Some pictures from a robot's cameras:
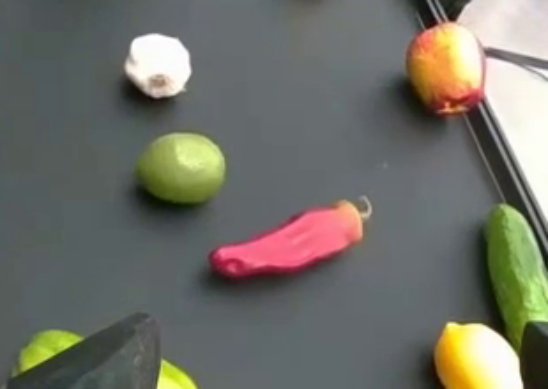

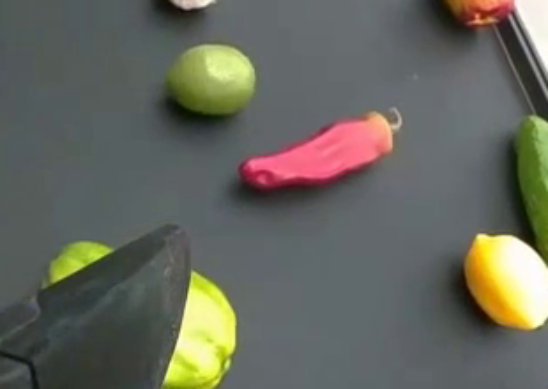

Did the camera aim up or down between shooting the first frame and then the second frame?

down

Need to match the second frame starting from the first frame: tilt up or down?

down

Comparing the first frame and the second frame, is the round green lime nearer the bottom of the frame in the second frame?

no

